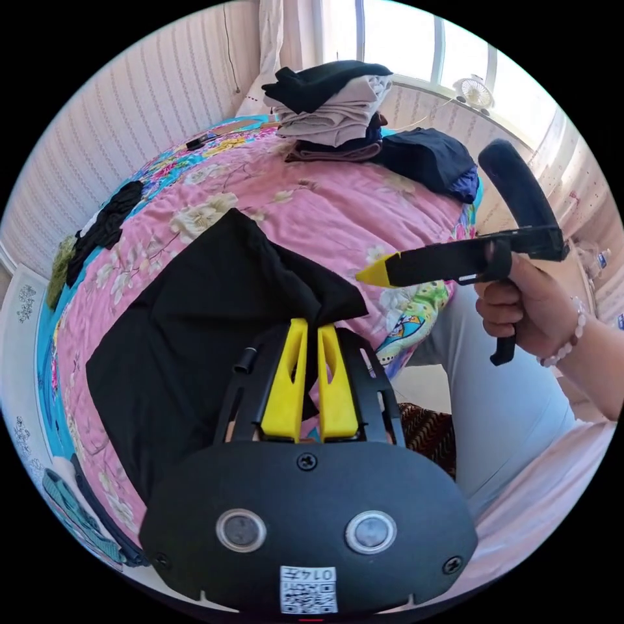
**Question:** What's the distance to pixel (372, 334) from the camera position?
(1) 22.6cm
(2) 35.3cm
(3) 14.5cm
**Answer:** 1

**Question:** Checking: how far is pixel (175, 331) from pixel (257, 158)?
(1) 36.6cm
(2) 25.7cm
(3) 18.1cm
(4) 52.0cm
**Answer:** 4

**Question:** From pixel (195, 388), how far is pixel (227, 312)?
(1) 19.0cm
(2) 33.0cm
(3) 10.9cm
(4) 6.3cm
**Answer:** 3

